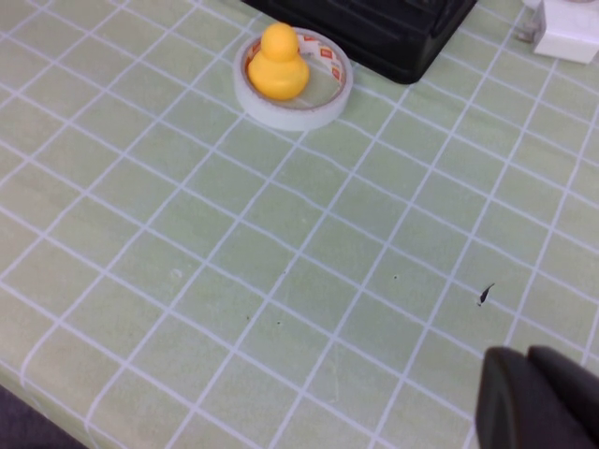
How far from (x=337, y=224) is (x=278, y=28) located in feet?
0.510

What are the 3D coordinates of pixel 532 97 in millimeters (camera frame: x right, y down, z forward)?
(197, -118, 480)

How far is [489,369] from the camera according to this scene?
0.112 metres

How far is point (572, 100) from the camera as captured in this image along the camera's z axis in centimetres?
48.5

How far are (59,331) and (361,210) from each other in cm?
21.1

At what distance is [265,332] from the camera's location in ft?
1.149

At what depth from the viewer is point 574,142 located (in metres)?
0.460

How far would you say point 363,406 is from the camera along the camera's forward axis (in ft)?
1.100

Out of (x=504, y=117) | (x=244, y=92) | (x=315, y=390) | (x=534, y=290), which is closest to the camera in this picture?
(x=315, y=390)

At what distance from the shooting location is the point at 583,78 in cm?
50.1

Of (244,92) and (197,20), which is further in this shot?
(197,20)

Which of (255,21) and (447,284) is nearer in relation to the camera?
(447,284)

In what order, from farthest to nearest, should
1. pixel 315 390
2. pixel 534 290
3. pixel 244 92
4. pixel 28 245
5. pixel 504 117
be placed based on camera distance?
pixel 504 117, pixel 244 92, pixel 534 290, pixel 28 245, pixel 315 390

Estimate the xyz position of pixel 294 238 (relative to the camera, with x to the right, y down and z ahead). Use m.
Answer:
(-0.002, 0.000, 0.386)

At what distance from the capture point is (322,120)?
0.433m

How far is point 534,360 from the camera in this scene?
0.108m

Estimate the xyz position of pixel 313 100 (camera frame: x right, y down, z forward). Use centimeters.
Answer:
(1.3, -10.9, 45.1)

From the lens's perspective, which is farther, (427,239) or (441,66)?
(441,66)

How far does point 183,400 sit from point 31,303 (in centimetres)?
11.0

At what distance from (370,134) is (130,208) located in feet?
0.616

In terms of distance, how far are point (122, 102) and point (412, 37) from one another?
0.227 metres

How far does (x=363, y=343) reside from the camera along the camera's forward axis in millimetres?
354

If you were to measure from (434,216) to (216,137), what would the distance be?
170mm
